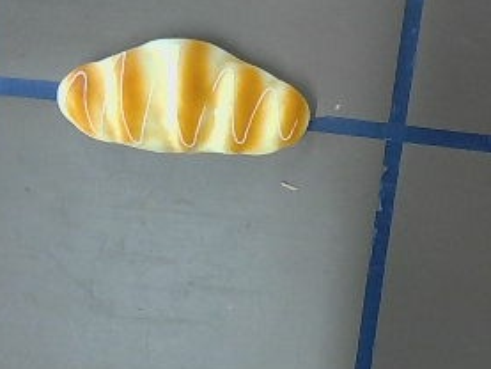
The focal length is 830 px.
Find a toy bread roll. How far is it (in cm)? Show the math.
Location: (185, 102)
Opposite edges: (57, 93), (307, 99)
Apparent span = √((307 − 57)² + (99 − 93)²) = 250 px
Real span ≈ 13.6 cm
Depth = focal length × real span ÷ apparent span = 830 × 13.6 ÷ 250 = 45.2 cm
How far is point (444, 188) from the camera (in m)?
0.486
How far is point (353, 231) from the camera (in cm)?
49.2
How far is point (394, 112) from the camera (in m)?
0.476
